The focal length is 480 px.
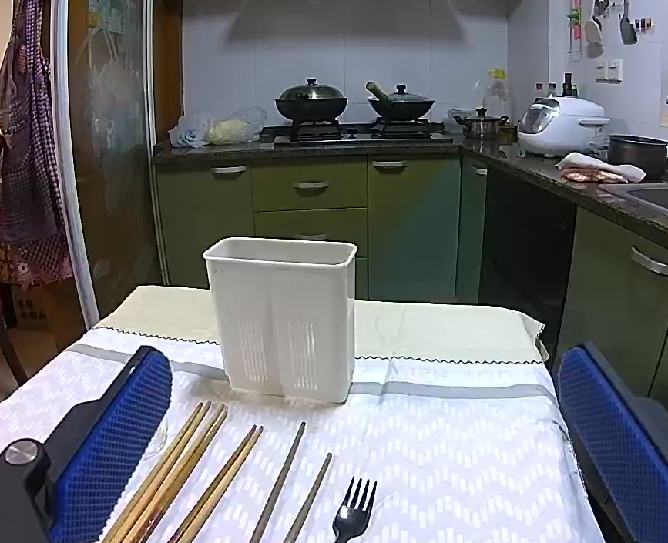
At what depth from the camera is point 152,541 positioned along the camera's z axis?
312 mm

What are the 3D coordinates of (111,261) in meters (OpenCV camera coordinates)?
(-0.739, -0.019, 1.454)

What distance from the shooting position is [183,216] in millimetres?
1936

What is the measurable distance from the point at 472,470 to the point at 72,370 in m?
0.48

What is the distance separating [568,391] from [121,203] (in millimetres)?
1675

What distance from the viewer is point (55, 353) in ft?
6.22

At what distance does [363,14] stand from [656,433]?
2.48 metres

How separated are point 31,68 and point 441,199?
5.408 feet

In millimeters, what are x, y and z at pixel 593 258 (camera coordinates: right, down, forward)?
(619, -19, 1017)

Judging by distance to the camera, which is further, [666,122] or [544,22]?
[544,22]

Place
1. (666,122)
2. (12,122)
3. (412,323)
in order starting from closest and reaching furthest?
1. (412,323)
2. (12,122)
3. (666,122)

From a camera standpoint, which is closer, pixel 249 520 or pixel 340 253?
pixel 249 520

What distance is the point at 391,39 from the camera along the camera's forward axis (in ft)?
7.29

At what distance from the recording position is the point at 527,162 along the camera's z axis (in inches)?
56.96

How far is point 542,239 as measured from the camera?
4.185ft

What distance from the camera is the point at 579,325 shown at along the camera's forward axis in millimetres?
1095

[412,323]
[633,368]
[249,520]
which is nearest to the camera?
[249,520]

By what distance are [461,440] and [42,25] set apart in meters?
1.53

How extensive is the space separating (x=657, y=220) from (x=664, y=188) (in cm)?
36.1

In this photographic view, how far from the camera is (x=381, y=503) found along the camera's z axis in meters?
0.35

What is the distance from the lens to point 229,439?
43.4 centimetres

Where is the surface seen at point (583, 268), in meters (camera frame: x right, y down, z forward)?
(0.617, 0.004, 1.065)

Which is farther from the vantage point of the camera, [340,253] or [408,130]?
[408,130]
